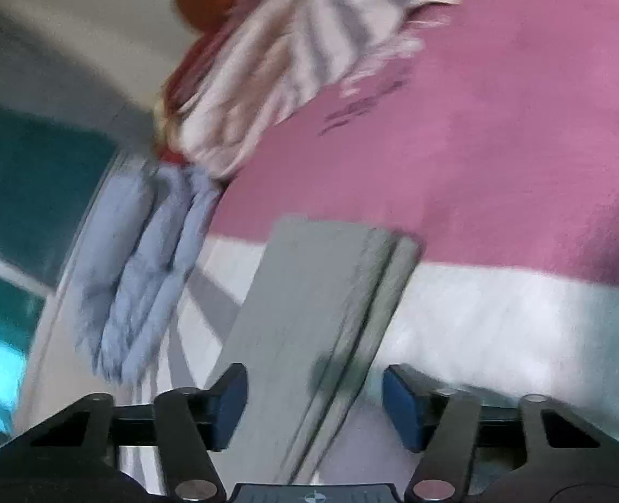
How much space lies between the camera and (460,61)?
0.243 metres

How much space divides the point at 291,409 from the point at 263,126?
2.382ft

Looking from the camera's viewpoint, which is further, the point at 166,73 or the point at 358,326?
the point at 166,73

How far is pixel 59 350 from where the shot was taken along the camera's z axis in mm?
1498

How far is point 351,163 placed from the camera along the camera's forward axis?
322 mm

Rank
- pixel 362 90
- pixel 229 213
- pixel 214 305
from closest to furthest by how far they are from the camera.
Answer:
pixel 362 90 → pixel 214 305 → pixel 229 213

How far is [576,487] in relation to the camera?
4.6cm

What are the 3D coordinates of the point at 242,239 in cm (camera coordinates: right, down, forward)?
(-9.0, -1.7, 52.9)

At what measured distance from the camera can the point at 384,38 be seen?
0.413 meters

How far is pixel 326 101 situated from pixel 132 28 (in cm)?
153.3

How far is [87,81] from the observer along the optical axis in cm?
145.7

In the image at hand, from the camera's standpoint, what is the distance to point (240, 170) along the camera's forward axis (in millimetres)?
848

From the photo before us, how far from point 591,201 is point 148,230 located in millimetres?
872

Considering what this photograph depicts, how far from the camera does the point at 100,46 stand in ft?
5.062

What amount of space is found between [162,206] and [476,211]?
80.6 centimetres

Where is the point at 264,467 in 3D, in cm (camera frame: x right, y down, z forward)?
(-2.8, 13.1, 21.7)

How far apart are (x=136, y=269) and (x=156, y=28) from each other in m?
1.164

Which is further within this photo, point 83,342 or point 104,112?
point 104,112

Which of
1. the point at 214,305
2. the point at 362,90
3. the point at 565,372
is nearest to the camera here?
the point at 565,372

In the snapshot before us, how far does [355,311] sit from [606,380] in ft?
0.426

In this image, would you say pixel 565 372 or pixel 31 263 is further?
pixel 31 263

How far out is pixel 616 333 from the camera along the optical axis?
0.297ft

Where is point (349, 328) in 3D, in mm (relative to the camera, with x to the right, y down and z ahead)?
(20, 39, 200)
